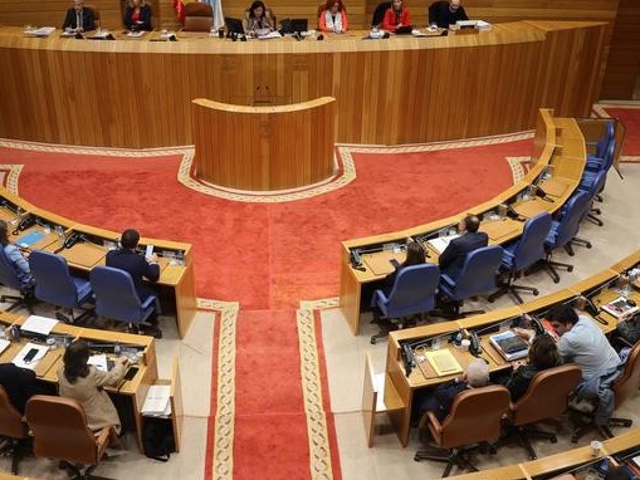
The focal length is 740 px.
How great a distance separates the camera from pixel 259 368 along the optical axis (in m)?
7.24

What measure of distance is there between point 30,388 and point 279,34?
26.4 feet

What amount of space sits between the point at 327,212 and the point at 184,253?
294 cm

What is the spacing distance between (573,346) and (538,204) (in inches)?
128

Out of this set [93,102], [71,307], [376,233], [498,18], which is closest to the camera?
[71,307]

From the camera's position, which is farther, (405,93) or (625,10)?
(625,10)

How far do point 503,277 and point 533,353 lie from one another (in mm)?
2689

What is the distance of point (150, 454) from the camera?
6.10 meters

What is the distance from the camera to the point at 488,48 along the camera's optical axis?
39.5ft

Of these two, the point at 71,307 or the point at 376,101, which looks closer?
the point at 71,307

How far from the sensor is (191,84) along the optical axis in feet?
37.8

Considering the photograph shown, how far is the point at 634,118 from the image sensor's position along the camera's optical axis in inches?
555

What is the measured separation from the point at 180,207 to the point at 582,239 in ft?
17.7

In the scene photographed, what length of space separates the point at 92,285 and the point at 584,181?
6463 mm

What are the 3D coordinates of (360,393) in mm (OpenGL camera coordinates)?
(379, -1454, -6983)

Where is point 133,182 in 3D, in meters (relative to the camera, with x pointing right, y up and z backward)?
(-2.73, 0.84, -10.87)

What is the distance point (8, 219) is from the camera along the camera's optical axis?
8407mm

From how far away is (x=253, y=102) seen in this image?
38.3 ft

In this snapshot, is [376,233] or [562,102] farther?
[562,102]

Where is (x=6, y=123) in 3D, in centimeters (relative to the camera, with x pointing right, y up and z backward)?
(-512, 190, -1207)

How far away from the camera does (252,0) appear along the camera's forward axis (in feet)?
45.3

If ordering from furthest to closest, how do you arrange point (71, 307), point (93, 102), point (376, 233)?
point (93, 102)
point (376, 233)
point (71, 307)

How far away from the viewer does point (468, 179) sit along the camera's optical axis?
37.0 feet
